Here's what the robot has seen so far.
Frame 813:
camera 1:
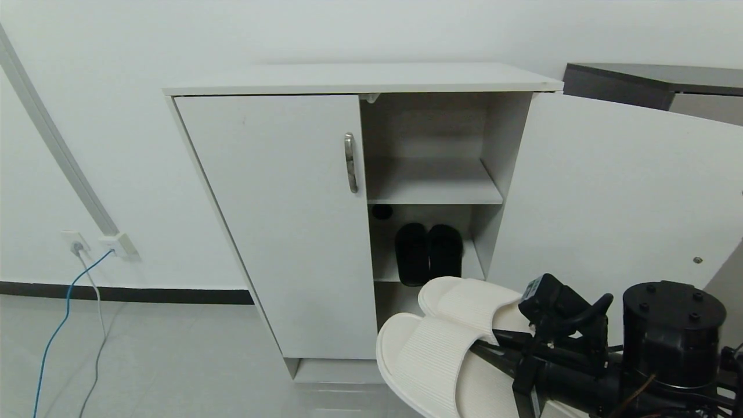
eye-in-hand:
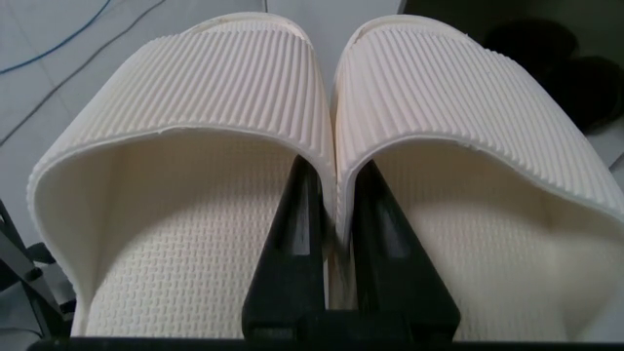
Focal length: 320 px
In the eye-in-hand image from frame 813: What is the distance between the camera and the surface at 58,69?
About 100.5 centimetres from the camera.
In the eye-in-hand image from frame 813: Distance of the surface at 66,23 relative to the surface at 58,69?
Around 21.8 centimetres.
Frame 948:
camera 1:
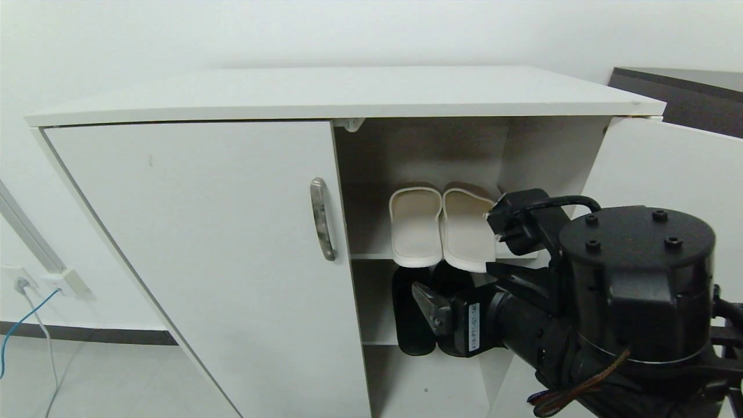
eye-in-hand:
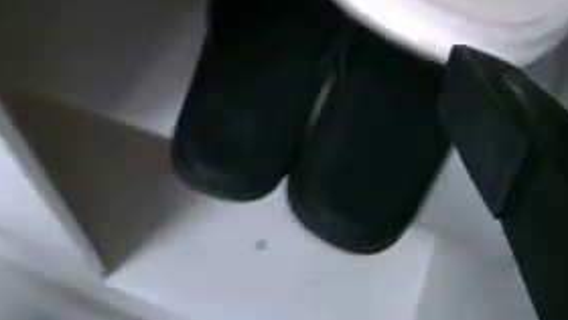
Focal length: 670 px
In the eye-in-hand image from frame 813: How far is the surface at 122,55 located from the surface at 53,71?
It comes to 21.3 centimetres.
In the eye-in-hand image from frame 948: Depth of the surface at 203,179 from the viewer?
I'd say 43.3 centimetres.
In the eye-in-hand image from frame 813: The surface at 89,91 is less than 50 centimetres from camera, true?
No.
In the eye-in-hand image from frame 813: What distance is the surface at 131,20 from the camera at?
I'd estimate 112.3 centimetres.
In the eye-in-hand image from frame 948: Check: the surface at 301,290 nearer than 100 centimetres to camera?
Yes.
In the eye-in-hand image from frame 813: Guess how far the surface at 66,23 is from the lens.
Roughly 109.9 centimetres from the viewpoint.
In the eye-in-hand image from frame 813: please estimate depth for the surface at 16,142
I'd estimate 87.9 centimetres.
